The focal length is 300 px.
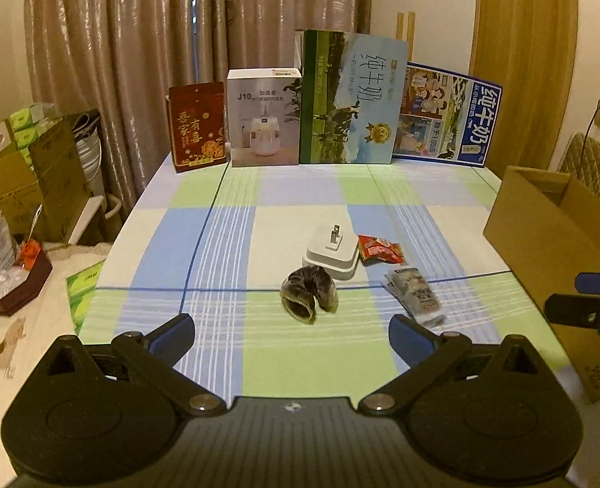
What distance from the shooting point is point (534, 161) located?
78.7 centimetres

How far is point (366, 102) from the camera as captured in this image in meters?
0.517

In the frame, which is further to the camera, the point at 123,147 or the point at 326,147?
the point at 123,147

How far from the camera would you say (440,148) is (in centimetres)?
62.7

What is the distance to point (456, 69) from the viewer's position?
64.1 cm

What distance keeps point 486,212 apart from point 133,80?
4.961 ft

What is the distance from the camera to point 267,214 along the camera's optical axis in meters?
0.451

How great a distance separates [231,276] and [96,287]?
18.4cm

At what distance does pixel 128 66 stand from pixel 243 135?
43.31 inches

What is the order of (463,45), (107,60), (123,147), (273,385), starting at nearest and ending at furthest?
1. (273,385)
2. (463,45)
3. (107,60)
4. (123,147)

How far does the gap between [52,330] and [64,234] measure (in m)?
0.483

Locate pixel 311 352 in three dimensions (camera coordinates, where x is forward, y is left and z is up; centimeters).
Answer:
(27.7, -1.1, -10.6)

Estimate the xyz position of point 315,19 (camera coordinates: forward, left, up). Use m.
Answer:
(1.129, -0.082, 1.068)

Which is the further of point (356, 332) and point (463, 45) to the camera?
point (463, 45)

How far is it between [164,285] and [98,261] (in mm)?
542

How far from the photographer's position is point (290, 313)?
12.32 inches

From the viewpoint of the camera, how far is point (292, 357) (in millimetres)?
271

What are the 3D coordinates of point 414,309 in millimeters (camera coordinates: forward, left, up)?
(300, -123, -70)

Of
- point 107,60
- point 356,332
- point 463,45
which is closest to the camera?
point 356,332

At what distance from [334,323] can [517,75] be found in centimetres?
86.8

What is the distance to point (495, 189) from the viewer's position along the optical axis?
22.34 inches

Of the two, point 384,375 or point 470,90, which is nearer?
point 384,375

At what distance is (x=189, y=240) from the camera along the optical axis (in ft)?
1.297
